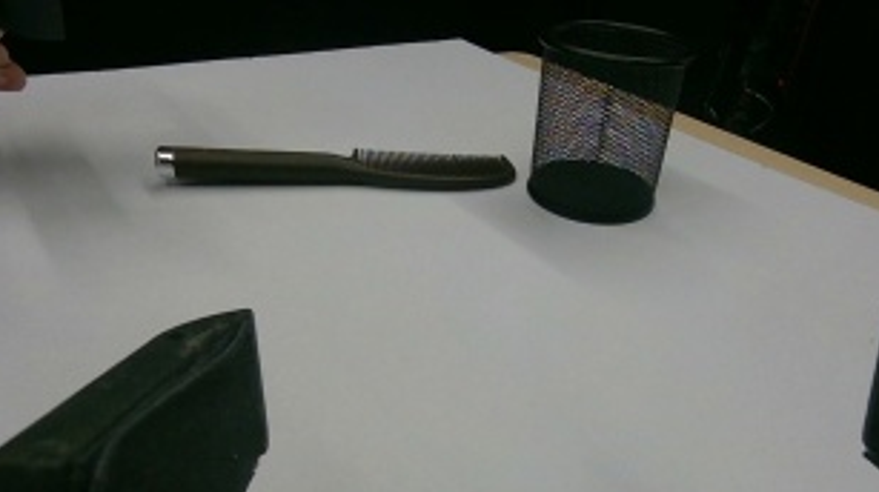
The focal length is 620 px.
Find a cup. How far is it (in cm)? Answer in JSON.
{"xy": [617, 64], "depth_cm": 32.3}
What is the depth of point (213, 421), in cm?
7.0
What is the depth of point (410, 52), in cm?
64.4
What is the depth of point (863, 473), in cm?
23.0
